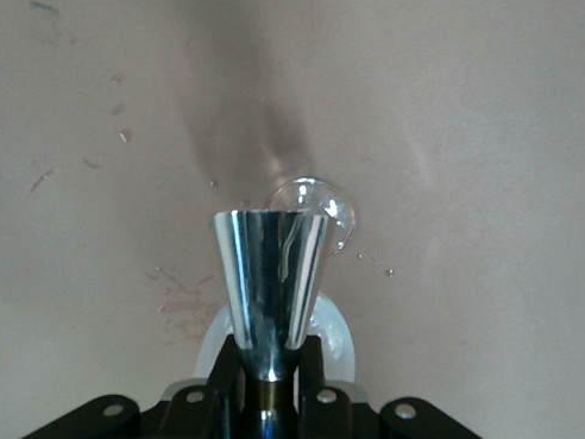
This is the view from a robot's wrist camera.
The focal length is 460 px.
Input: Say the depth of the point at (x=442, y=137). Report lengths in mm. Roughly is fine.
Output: Close to 303 mm.
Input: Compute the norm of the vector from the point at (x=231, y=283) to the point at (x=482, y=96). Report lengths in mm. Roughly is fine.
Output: Estimated: 227 mm.
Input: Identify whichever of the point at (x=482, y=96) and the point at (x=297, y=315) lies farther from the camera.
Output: Probably the point at (x=482, y=96).
